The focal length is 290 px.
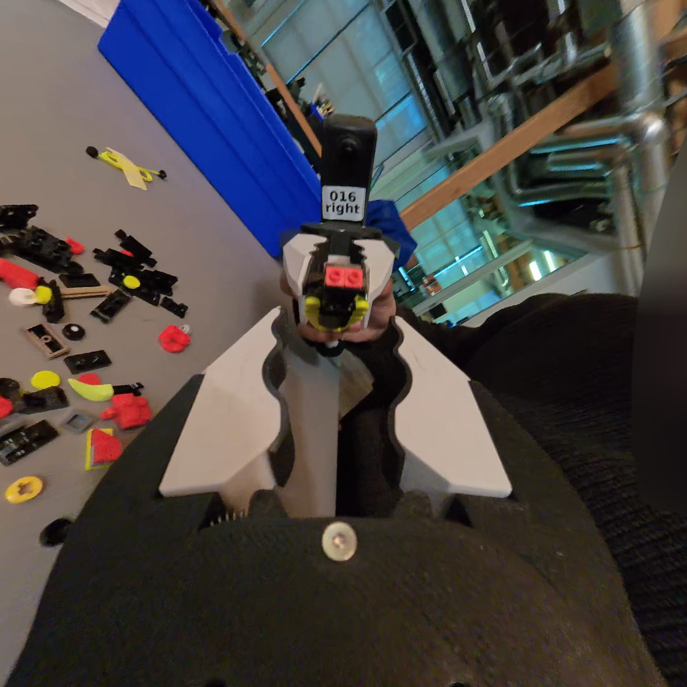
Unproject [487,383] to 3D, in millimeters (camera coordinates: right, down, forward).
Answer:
(153, 42, 308)

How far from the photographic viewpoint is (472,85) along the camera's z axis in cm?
413.2

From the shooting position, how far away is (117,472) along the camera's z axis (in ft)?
0.214

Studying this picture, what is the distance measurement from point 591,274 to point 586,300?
10.237 feet

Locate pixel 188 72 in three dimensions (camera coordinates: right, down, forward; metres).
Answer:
(-0.162, -0.283, 0.304)

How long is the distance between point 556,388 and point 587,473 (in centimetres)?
8.3

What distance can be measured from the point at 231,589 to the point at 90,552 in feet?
0.095

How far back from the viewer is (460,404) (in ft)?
0.272

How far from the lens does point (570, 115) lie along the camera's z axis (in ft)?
7.637

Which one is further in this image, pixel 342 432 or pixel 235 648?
pixel 342 432

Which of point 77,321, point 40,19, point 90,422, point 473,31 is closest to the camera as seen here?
point 90,422

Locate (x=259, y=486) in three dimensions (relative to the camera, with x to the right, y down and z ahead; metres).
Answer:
(-0.019, 0.033, 0.067)

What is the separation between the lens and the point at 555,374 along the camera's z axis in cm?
26.6

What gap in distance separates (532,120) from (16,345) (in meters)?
3.343

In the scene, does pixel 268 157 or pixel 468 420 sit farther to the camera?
pixel 268 157

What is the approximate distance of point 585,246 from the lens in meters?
2.825

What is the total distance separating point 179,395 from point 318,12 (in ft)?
24.027

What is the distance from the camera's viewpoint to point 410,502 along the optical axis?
5.9cm

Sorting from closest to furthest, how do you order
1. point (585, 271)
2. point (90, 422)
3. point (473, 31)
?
point (90, 422) < point (585, 271) < point (473, 31)

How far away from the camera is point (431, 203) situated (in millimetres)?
2651

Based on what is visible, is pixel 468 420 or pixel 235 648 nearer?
pixel 235 648

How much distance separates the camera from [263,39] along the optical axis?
4960mm

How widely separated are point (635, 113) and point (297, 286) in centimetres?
290.1
